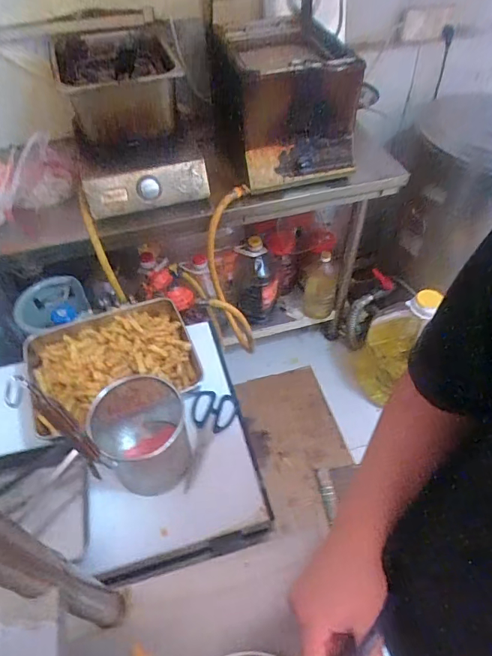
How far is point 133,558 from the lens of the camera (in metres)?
0.64

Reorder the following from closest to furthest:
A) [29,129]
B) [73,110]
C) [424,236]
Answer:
[73,110]
[29,129]
[424,236]

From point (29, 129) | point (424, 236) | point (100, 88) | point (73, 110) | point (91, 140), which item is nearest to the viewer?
point (100, 88)

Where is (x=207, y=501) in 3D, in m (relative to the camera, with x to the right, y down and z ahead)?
(-0.063, 0.282, 0.700)

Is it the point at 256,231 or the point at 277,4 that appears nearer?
the point at 277,4

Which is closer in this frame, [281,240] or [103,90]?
[103,90]

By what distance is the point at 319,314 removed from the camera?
62.89 inches

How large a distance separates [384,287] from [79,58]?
1175 mm

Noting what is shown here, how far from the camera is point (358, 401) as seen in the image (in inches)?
62.90

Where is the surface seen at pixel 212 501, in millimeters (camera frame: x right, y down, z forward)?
(-54, 283, 700)

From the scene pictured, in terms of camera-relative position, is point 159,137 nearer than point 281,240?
Yes

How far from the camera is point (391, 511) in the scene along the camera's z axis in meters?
0.41

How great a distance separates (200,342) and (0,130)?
2.565ft

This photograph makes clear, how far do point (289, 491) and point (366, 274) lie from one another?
2.608ft

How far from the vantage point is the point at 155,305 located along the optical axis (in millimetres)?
916

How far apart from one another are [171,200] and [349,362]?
3.243ft

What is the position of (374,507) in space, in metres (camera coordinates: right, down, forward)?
(0.125, 0.174, 0.418)

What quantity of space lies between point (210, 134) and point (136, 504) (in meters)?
0.96

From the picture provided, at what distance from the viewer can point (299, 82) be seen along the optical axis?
0.92 meters

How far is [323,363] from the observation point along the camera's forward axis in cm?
169.8

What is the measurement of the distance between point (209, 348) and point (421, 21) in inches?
48.83

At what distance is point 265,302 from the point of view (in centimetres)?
152.3

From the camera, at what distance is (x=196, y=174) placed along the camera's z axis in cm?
102.9
